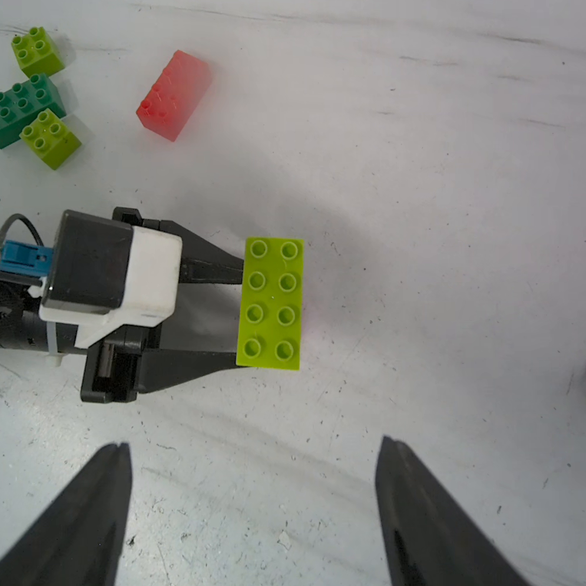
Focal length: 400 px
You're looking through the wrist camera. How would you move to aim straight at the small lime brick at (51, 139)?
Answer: left by 16.4 cm, up by 1.3 cm
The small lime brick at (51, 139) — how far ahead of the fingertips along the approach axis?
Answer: approximately 25.7 cm
